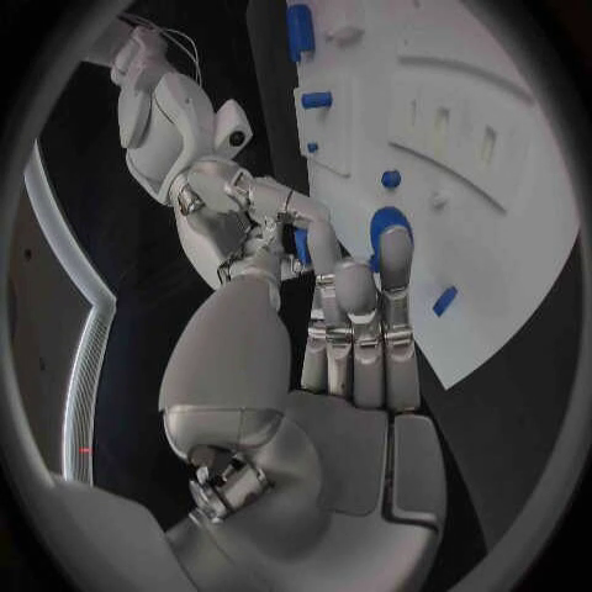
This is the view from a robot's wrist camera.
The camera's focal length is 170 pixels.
When the surface at (175, 257) and the surface at (422, 169) are compared by camera distance, the farther is the surface at (175, 257).
From the viewpoint of this photo, the surface at (156, 252) is 119 cm away.
Comparing the surface at (440, 202) with the surface at (371, 128), the object at greater depth is the surface at (371, 128).
The surface at (431, 257) lies at roughly 13 cm from the camera.
The surface at (348, 189) appears at a camera distance of 22 cm.
A straight line from the surface at (348, 189) to the surface at (422, 169) would be 12 cm long.
In the real scene, the surface at (175, 257) and the surface at (440, 202) are separated by 177 cm, point to point.
